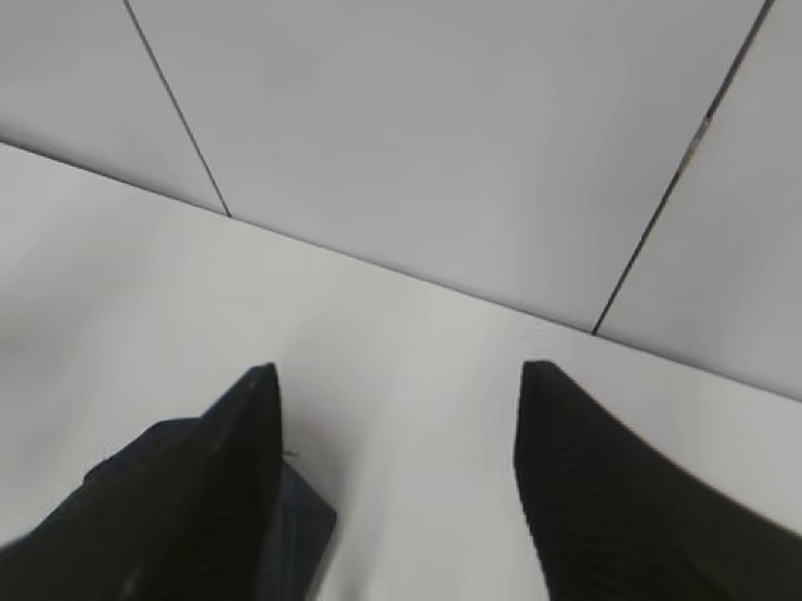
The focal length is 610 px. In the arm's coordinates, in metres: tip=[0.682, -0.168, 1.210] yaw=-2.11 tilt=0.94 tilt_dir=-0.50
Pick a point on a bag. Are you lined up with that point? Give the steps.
Bag: pixel (308, 534)
Going straight down, the gripper lands at: (415, 570)
Offset right in the image: about -0.083 m
Offset up in the image: about 0.025 m
Image right, in the arm's axes = (cos(yaw), sin(yaw)) = (cos(-2.11), sin(-2.11)) = (-0.513, -0.858)
Image up, in the arm's axes = (-sin(yaw), cos(yaw)) = (0.858, -0.513)
Move = offset right * image right + offset up * image up = -0.083 * (-0.513, -0.858) + 0.025 * (0.858, -0.513) = (0.064, 0.058) m
Target = tip + move = (0.682, -0.168) + (0.064, 0.058) = (0.746, -0.110) m
Length of the move = sqrt(0.064^2 + 0.058^2) = 0.086 m
Lined up (within 0.02 m)? 0.086 >= 0.02, so no
